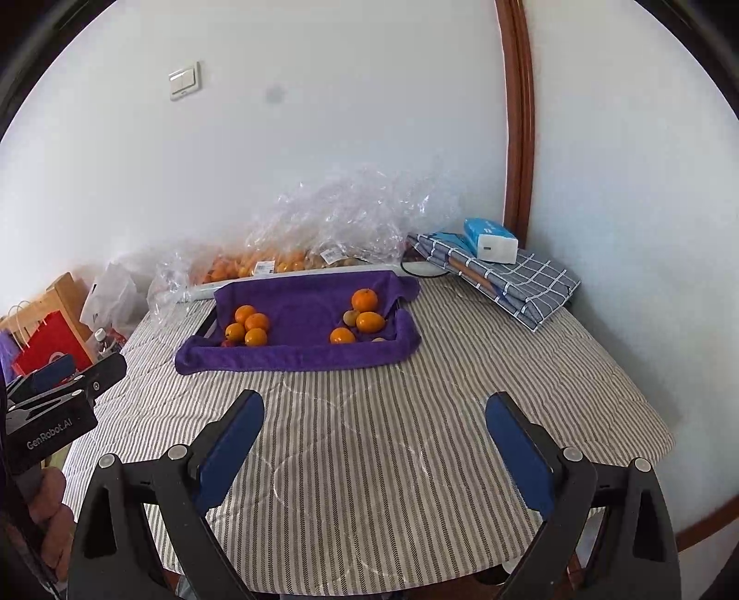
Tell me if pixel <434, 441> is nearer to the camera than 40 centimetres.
Yes.
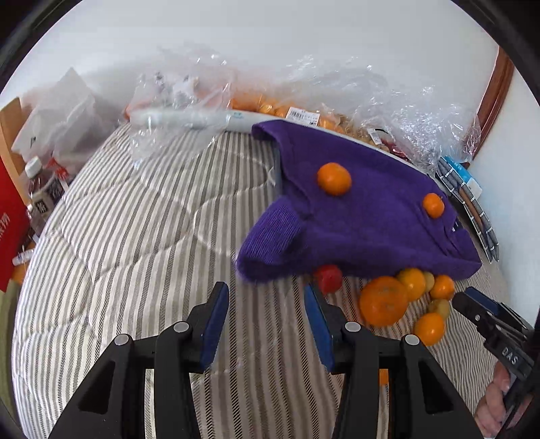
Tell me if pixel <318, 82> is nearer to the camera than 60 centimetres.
Yes.
